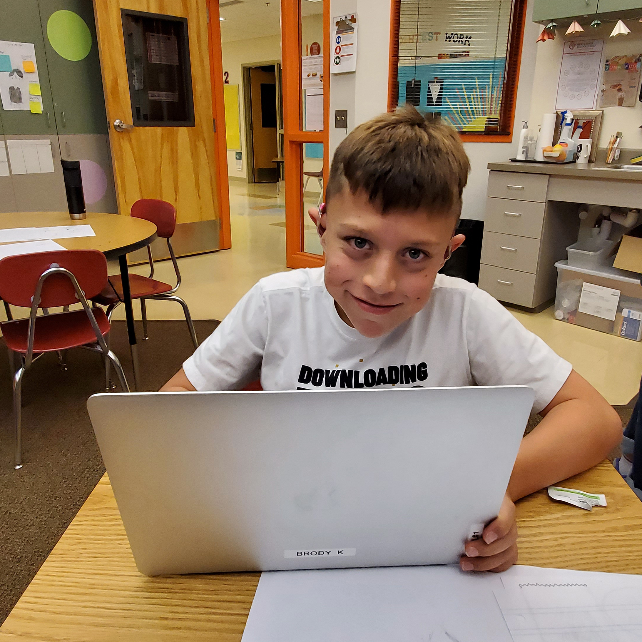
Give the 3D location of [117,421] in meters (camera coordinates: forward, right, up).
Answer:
(0.40, -0.16, -0.08)

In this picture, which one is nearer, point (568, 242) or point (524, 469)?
point (524, 469)

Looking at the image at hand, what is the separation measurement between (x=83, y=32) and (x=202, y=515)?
4.48 m

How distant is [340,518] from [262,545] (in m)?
0.08

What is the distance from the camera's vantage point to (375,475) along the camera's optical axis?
43 centimetres

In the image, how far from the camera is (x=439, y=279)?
84 centimetres

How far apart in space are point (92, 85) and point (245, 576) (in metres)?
4.43

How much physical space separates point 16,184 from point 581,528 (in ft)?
14.1

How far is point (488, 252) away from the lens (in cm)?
330

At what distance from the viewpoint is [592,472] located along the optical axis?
2.26ft

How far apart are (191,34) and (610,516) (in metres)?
4.58

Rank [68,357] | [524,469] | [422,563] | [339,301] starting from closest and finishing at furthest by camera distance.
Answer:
[422,563]
[524,469]
[339,301]
[68,357]

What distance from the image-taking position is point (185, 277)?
3996 millimetres

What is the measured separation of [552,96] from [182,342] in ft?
9.06

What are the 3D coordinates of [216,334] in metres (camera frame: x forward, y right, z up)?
(0.86, -0.18, -0.02)

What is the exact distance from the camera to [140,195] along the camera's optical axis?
4137 mm

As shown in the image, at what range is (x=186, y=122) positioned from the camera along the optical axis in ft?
14.1

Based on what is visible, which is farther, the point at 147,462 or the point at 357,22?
the point at 357,22

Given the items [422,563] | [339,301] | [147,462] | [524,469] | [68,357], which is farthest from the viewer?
[68,357]

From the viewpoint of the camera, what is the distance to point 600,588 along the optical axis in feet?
1.65

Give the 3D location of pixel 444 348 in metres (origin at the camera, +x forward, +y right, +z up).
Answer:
(0.83, 0.20, -0.04)

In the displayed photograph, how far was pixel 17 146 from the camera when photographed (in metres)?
3.75
